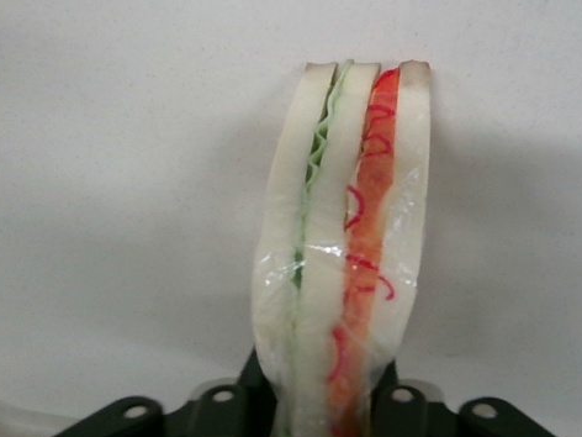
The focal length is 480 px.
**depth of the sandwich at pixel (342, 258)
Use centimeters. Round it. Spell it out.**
twelve centimetres

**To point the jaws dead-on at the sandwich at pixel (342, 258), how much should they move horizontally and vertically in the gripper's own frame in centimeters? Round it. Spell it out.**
right: one centimetre, up: four centimetres

